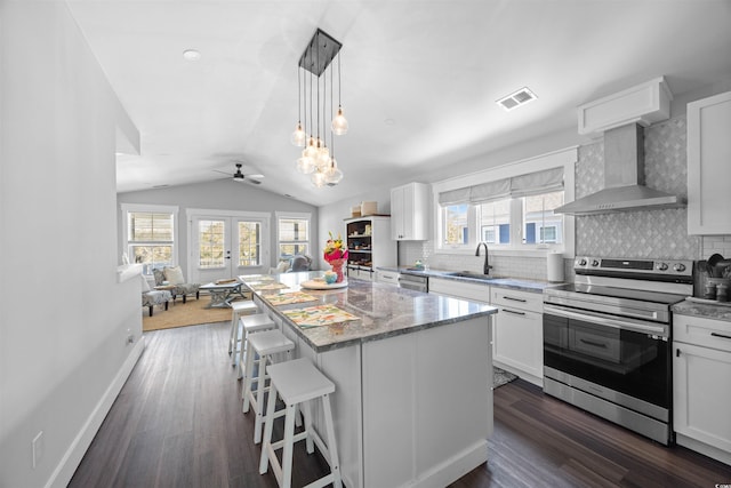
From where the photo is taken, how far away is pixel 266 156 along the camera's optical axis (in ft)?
18.8

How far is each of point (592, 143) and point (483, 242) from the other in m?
1.58

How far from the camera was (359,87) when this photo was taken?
310cm

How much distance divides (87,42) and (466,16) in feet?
8.80

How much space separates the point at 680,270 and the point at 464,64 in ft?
7.45

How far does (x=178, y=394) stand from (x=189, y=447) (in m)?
0.88

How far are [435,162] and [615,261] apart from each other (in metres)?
2.56

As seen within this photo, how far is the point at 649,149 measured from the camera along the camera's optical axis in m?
2.44

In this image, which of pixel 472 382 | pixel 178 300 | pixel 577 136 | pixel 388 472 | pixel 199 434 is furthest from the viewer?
pixel 178 300

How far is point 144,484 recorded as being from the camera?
1.69m

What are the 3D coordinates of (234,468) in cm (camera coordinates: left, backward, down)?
(78, -180, 134)

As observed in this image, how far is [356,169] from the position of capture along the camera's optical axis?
5.32 meters

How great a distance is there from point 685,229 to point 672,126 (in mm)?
803

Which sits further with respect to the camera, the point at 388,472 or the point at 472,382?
the point at 472,382

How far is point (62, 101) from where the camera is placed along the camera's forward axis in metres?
1.76

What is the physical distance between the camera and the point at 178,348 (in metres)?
3.93

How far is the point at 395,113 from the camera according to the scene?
135 inches

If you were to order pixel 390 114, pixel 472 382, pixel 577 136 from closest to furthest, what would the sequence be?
pixel 472 382, pixel 577 136, pixel 390 114

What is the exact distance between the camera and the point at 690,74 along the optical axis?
6.98ft

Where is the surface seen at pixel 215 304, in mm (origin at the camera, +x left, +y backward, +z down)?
(3091, -6207, 1246)

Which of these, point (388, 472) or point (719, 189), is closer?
point (388, 472)

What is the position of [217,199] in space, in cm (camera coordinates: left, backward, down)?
(388, -791, -117)

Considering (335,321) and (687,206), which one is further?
(687,206)
